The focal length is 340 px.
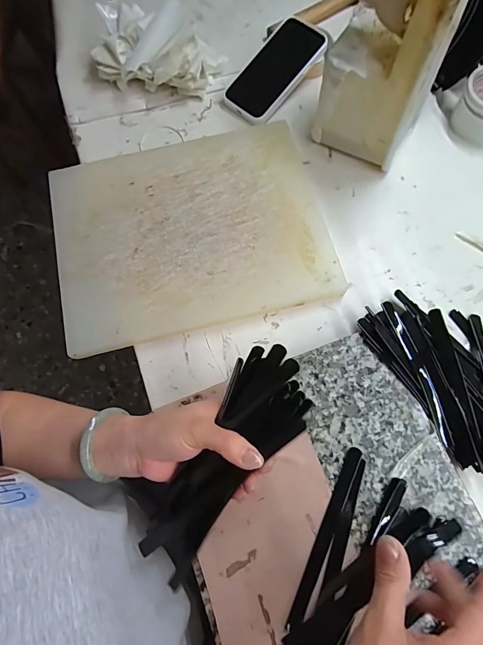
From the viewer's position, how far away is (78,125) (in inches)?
22.23

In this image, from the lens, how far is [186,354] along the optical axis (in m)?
0.417

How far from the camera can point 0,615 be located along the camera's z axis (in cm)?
17.4

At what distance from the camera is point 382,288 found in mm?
439

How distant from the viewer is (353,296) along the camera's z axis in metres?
0.434

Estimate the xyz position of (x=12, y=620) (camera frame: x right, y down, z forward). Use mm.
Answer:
(-126, 165, 175)

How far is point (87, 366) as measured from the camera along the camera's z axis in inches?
45.86

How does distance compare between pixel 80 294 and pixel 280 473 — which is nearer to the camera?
pixel 280 473

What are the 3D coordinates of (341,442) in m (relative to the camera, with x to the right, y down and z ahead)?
(0.106, 0.128, 0.346)

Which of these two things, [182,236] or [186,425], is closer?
[186,425]

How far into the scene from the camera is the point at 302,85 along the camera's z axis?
1.887ft

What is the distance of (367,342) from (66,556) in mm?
339

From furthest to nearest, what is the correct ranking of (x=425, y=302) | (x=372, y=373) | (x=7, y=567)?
(x=425, y=302)
(x=372, y=373)
(x=7, y=567)

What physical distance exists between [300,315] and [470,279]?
8.71 inches

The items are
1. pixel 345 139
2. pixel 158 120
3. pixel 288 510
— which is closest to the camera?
pixel 288 510

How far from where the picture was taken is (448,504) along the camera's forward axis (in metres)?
0.318

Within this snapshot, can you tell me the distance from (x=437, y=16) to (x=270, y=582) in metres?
0.564

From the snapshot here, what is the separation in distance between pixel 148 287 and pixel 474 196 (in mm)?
458

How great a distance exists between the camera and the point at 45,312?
1257mm

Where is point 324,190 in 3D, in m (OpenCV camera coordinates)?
(0.117, -0.180, 0.493)

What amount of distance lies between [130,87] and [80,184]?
0.212 m

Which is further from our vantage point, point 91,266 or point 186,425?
point 91,266

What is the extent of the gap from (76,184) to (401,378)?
49.6cm
